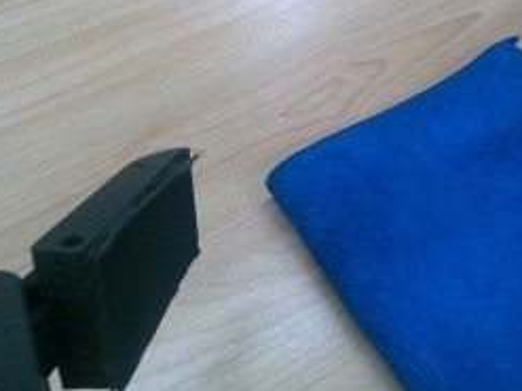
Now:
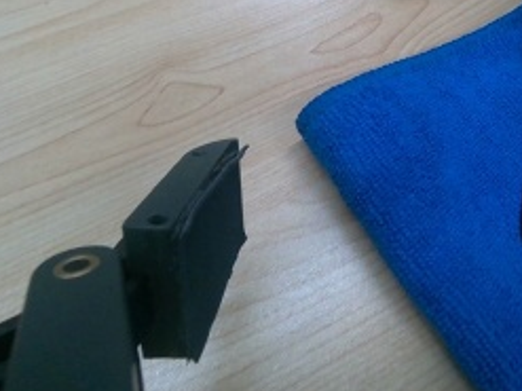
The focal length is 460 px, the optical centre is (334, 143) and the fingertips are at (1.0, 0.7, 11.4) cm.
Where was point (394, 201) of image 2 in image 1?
[348, 251]
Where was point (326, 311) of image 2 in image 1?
[293, 348]
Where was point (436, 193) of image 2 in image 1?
[387, 241]
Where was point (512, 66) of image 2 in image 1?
[457, 122]
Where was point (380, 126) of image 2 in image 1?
[336, 185]
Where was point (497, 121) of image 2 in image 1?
[443, 173]
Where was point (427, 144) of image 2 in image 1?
[380, 198]
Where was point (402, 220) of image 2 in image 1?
[355, 267]
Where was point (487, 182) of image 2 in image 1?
[433, 228]
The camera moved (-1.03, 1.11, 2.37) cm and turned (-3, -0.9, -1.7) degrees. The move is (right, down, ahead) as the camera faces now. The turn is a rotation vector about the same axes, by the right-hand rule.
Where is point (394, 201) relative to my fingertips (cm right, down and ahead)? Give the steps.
Same point in image 1: (348, 251)
Lens distortion: small
Corrected for the turn = (348, 251) rotated by (3, 0.9, 1.7) degrees = (352, 226)
Shift in x = 352 − 394 = -42 px
Pixels from centre = 352 − 334 = 18 px
Depth = (focal length × move right − pixels from centre × move ahead) ÷ shift = (460 × (-1.03) − 18 × 2.37) ÷ (-42) = (-473.8 − 42.66) ÷ (-42) = -516.46 ÷ (-42) = 12.3 cm
Right of the camera = (x − centre x) × depth ÷ focal length = (394 − 334) × 12.3 ÷ 460 = 1.6 cm
Down from the camera = (y − centre y) × depth ÷ focal length = (201 − 143) × 12.3 ÷ 460 = 1.6 cm
From the fingertips = (right, down, depth) − fingertips = (1.6, 1.6, 12.3) − (1.0, 0.7, 11.4) = (0.6, 0.9, 0.9) cm
Between the fingers? maybe
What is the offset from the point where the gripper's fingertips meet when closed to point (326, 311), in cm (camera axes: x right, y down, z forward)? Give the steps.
Same point in image 1: (293, 348)
Lens distortion: small
Corrected for the turn = (293, 348) rotated by (3, 0.9, 1.7) degrees = (296, 318)
Shift in x = 296 − 326 = -30 px
Pixels from centre = 296 − 334 = -38 px
Depth = (focal length × move right − pixels from centre × move ahead) ÷ shift = (460 × (-1.03) − (-38) × 2.37) ÷ (-30) = (-473.8 − (-90.06)) ÷ (-30) = -383.74 ÷ (-30) = 12.8 cm
Right of the camera = (x − centre x) × depth ÷ focal length = (326 − 334) × 12.8 ÷ 460 = -0.2 cm
Down from the camera = (y − centre y) × depth ÷ focal length = (311 − 143) × 12.8 ÷ 460 = 4.7 cm
From the fingertips = (right, down, depth) − fingertips = (-0.2, 4.7, 12.8) − (1.0, 0.7, 11.4) = (-1.2, 4.0, 1.4) cm
Between the fingers? no
